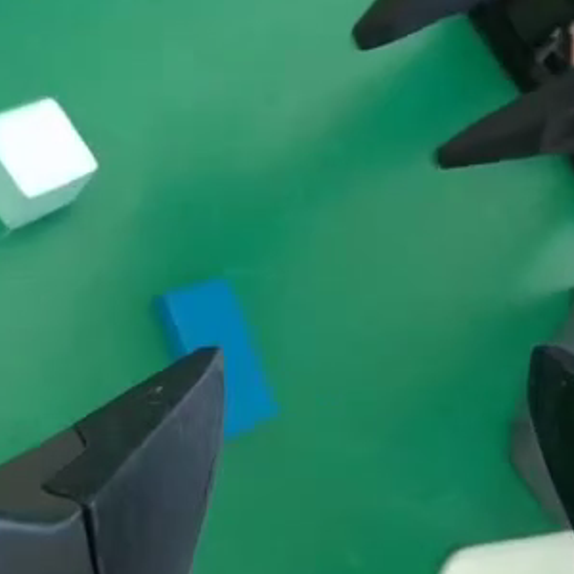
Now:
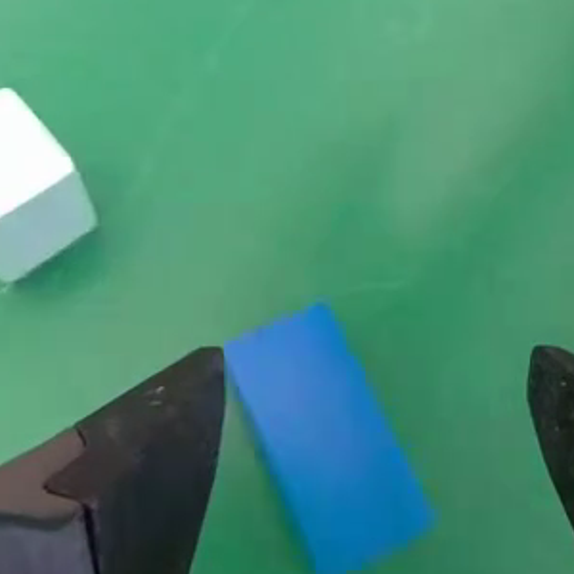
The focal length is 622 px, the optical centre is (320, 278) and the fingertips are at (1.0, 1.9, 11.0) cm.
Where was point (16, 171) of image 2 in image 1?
[53, 157]
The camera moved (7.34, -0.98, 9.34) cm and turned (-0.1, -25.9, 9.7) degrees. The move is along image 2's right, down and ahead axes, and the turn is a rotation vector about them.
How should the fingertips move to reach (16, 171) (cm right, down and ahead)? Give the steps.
Match in image 1: (53, 157)
Lens distortion: small
Corrected for the turn = (53, 157) rotated by (0.1, 25.9, -9.7) degrees = (333, 186)
Disparity in x = 333 - 16 = 317 px
Pixels from centre = 333 - 320 = 13 px
Depth = (focal length * move right - pixels from centre * move ahead) / disparity = (622 * 7.34 - 13 * 9.34) / 317 = (4565.48 - 121.42) / 317 = 4444.06 / 317 = 14.0 cm
Right of the camera = (x - centre x) * depth / focal length = (16 - 320) * 14.0 / 622 = -6.8 cm
Down from the camera = (y - centre y) * depth / focal length = (171 - 278) * 14.0 / 622 = -2.4 cm
From the fingertips = (right, down, depth) - fingertips = (-6.8, -2.4, 14.0) - (1.0, 1.9, 11.0) = (-7.8, -4.3, 3.0) cm
Between the fingers? no
